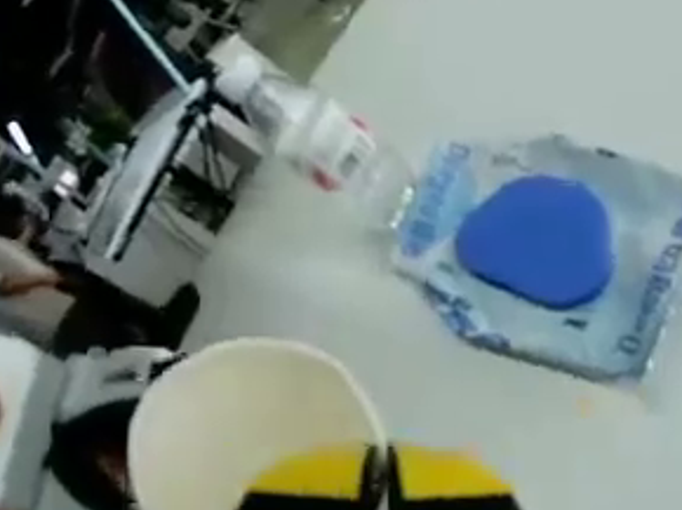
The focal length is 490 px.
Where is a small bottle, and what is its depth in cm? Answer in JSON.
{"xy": [311, 132], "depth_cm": 32.4}
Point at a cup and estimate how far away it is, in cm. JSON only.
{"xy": [248, 403], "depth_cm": 13.4}
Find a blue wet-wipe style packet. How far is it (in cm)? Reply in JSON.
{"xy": [662, 215], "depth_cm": 21.6}
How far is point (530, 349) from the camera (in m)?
0.240
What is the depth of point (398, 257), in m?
0.348
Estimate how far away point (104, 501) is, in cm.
17.2
